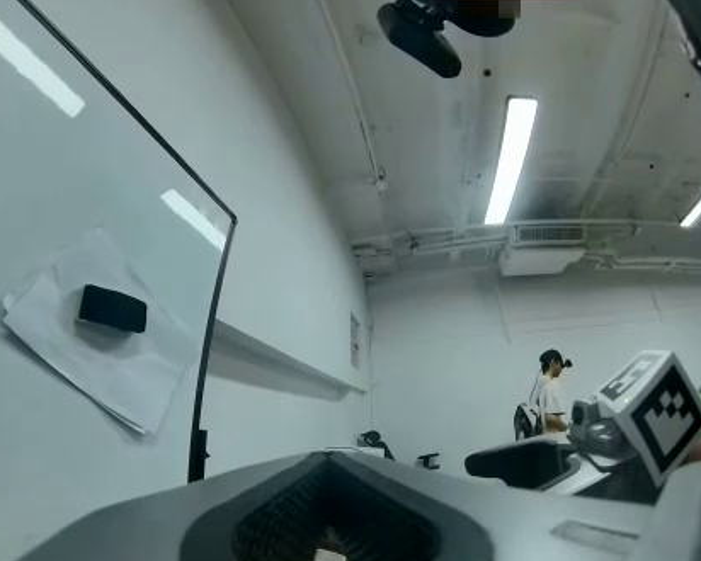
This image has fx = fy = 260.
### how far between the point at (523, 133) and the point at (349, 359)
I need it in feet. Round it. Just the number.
8

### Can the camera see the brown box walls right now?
No

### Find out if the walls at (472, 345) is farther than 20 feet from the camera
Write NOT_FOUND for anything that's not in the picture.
No

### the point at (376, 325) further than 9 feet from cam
Yes

